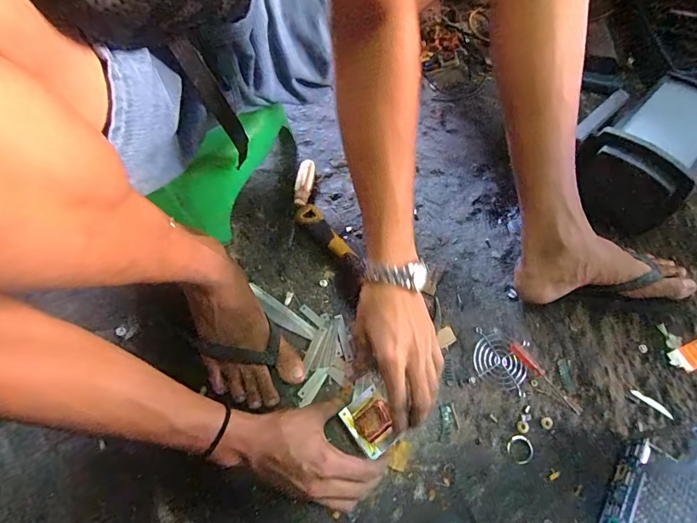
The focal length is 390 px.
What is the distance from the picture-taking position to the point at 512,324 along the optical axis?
533 mm

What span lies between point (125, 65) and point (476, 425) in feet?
1.69

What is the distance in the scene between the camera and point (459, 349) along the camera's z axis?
522 mm

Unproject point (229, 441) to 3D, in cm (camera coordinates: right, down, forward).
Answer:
(-11.2, 17.2, 39.0)

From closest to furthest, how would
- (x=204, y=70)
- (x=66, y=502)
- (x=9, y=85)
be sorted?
1. (x=9, y=85)
2. (x=204, y=70)
3. (x=66, y=502)

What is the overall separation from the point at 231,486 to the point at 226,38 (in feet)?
1.62

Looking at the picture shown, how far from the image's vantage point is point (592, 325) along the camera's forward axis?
53.7 cm

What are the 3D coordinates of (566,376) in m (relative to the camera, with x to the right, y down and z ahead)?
(0.298, 0.158, 0.504)

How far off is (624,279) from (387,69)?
0.41 metres

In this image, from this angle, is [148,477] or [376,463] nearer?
[376,463]

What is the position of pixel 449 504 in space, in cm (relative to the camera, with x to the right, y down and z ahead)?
(12.1, 28.6, 44.9)

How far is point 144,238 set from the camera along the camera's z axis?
1.011 ft

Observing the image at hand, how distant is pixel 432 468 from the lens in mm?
467

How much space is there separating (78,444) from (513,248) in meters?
0.64

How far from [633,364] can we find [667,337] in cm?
7.1

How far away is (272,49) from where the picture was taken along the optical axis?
0.47 m

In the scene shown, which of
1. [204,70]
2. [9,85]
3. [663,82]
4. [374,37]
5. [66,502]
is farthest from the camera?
[663,82]

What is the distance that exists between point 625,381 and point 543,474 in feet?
0.58

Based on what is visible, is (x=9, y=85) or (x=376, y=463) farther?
(x=376, y=463)

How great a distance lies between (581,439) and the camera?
46.7 cm

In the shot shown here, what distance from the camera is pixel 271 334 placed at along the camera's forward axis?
510mm

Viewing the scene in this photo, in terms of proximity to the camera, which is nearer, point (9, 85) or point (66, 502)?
point (9, 85)

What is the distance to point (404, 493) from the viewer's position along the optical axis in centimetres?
45.9
